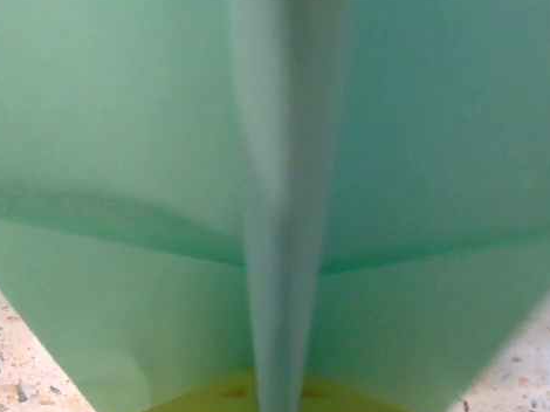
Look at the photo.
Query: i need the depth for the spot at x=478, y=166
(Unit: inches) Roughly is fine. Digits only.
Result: 3
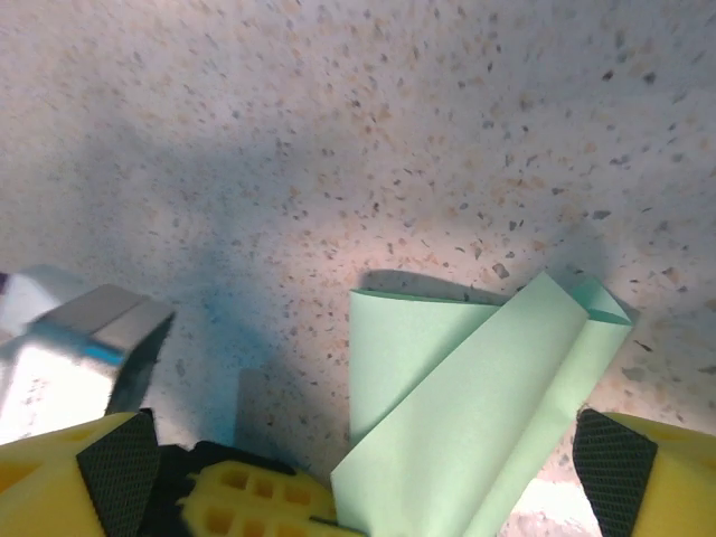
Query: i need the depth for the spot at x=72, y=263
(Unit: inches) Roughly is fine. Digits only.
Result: 11
